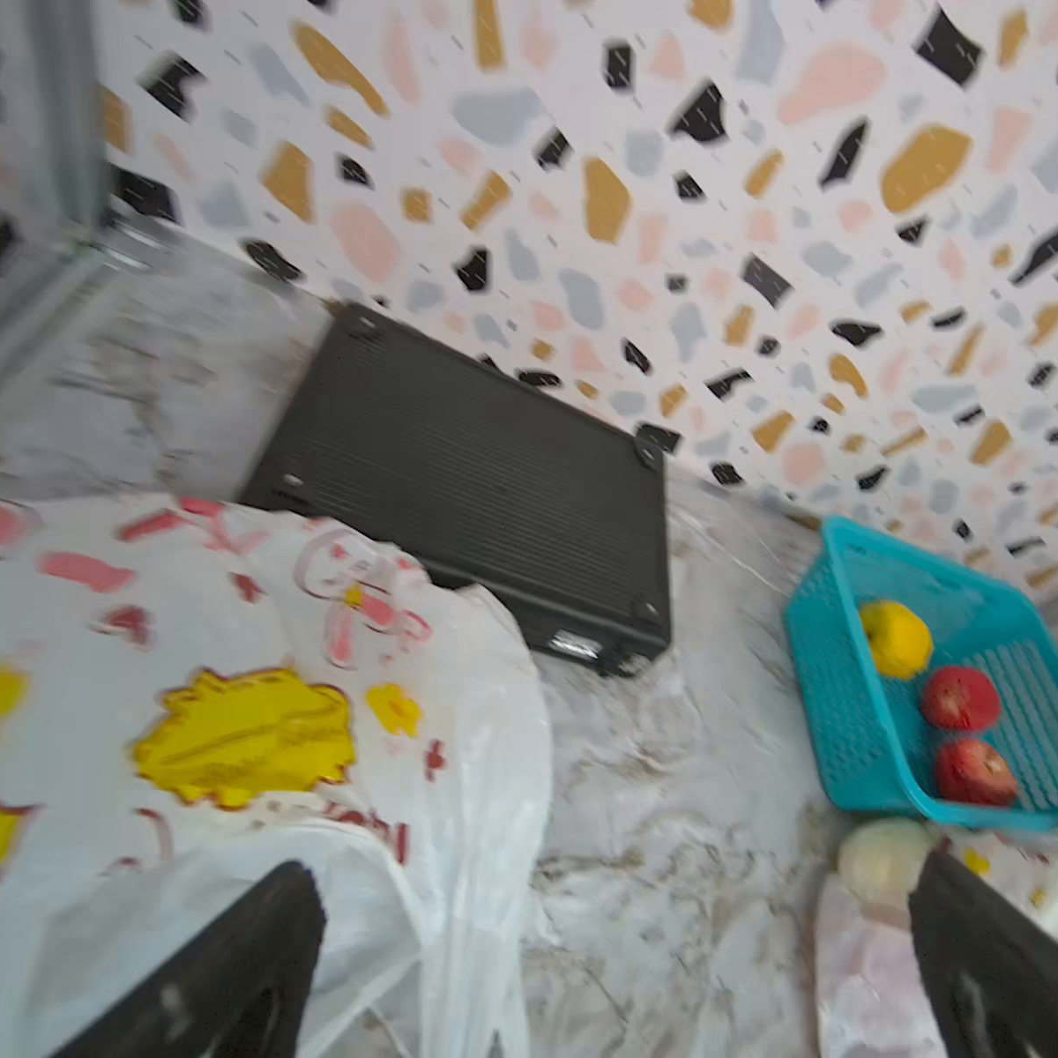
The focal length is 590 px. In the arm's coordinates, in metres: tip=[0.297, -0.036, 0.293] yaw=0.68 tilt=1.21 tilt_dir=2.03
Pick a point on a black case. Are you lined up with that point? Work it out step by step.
Black case: at (423, 450)
Spot straight below the gripper: (333, 1007)
Error right in the image ≈ -0.032 m, ignoring height (the point only appears right of the landing spot because of the viewpoint)
Error up in the image ≈ 0.282 m
Image right, in the arm's axes = (cos(yaw), sin(yaw)) = (cos(0.68), sin(0.68)) = (0.778, 0.629)
Image up, in the arm's axes = (-sin(yaw), cos(yaw)) = (-0.629, 0.778)
Move = error right × image right + error up × image up = -0.032 × (0.778, 0.629) + 0.282 × (-0.629, 0.778) = (-0.202, 0.199) m
Goal = tip + move = (0.297, -0.036) + (-0.202, 0.199) = (0.095, 0.163) m
Distance to move = √((-0.202)² + 0.199²) = 0.284 m
Lined up (within 0.02 m)? 0.284 ≥ 0.02, so no
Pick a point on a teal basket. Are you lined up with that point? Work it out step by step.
Teal basket: at (875, 740)
Spot straight below the gripper: (333, 1007)
Error right in the image ≈ 0.336 m
Error up in the image ≈ 0.159 m
Image right, in the arm's axes = (cos(yaw), sin(yaw)) = (cos(0.68), sin(0.68)) = (0.778, 0.629)
Image up, in the arm's axes = (-sin(yaw), cos(yaw)) = (-0.629, 0.778)
Move = error right × image right + error up × image up = 0.336 × (0.778, 0.629) + 0.159 × (-0.629, 0.778) = (0.161, 0.335) m
Goal = tip + move = (0.297, -0.036) + (0.161, 0.335) = (0.458, 0.299) m
Distance to move = √(0.161² + 0.335²) = 0.372 m
Lined up (within 0.02 m)? 0.372 ≥ 0.02, so no
